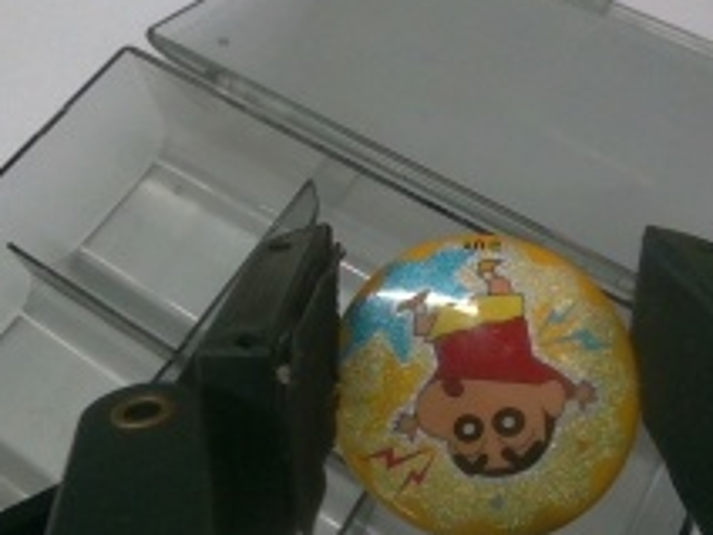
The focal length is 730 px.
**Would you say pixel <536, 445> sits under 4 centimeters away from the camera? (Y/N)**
N

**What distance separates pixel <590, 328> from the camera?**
Close to 9 centimeters.

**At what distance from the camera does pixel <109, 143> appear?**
Close to 22 centimeters.

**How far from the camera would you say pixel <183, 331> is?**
It's 22 centimeters away.

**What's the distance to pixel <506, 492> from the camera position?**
Roughly 8 centimeters.

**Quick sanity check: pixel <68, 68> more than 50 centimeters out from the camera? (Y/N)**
N

